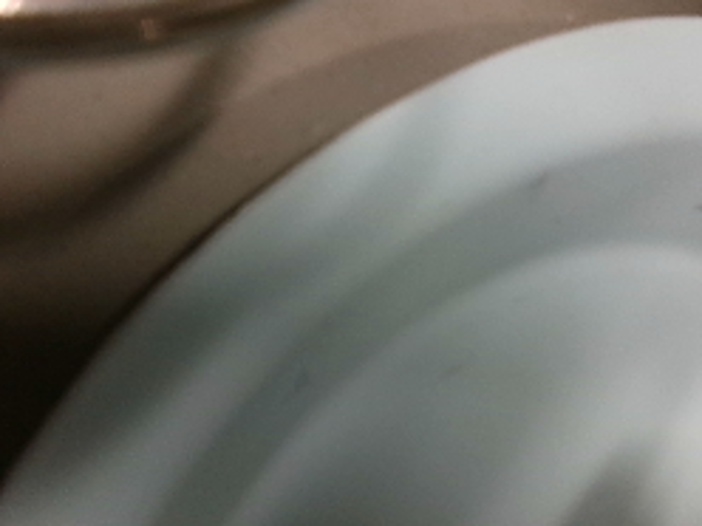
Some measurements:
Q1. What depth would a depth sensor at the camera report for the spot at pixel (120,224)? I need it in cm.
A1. 7.6 centimetres

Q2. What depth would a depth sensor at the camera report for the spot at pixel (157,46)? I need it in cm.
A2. 7.4 centimetres

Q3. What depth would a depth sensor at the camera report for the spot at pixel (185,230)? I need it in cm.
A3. 7.9 centimetres

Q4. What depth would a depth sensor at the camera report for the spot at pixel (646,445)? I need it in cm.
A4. 11.1 centimetres

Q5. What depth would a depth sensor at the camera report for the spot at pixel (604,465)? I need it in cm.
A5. 10.8 centimetres

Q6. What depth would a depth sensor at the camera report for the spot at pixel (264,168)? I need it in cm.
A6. 8.1 centimetres

